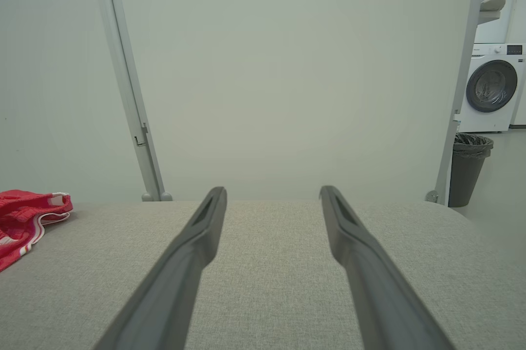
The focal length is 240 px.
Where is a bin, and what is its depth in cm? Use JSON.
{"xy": [471, 167], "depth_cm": 103.3}
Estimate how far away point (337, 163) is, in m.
0.764
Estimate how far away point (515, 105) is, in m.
2.330
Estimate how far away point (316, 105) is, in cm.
70.6
